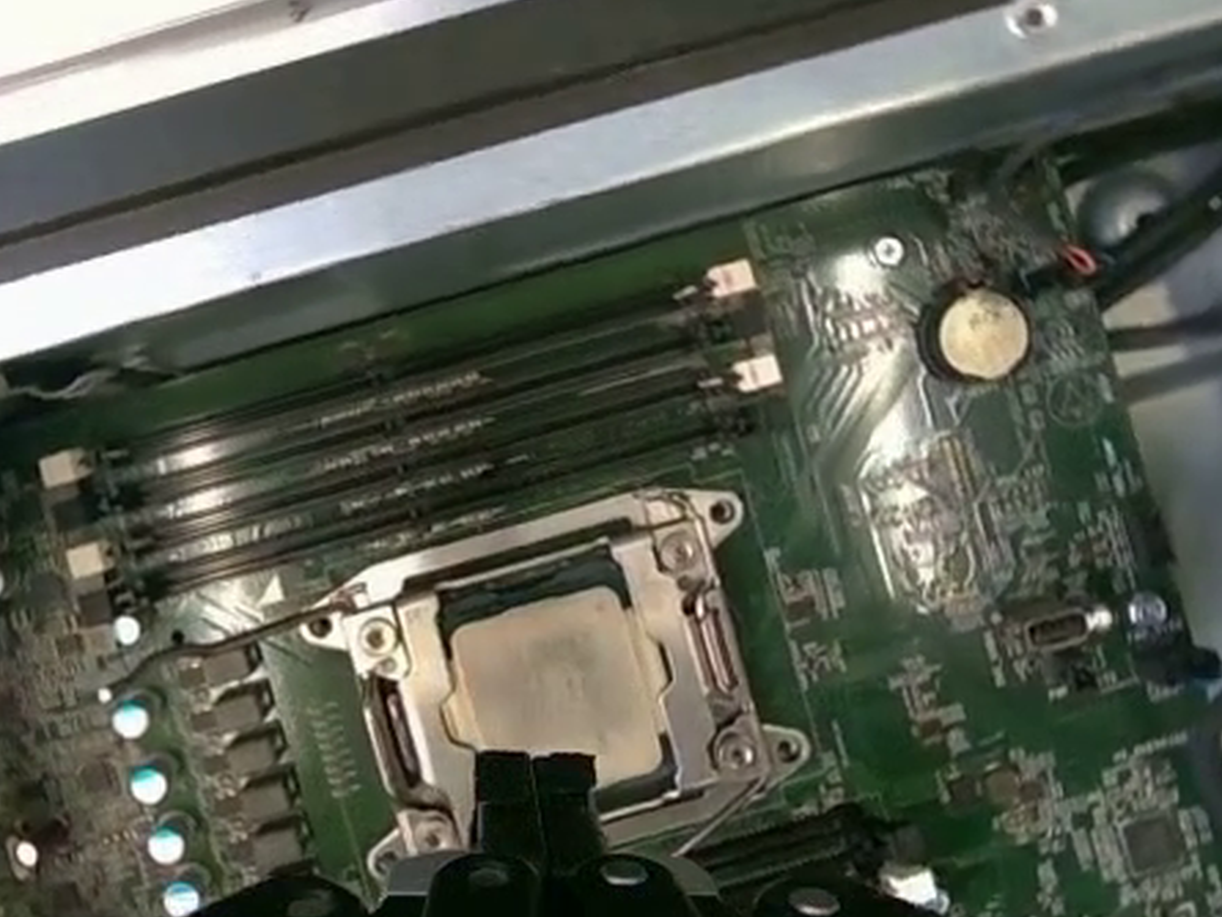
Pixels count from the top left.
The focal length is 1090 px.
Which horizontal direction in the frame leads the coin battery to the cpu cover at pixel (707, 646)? left
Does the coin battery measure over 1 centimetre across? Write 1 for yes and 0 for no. 1
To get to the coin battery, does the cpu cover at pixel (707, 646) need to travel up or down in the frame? up
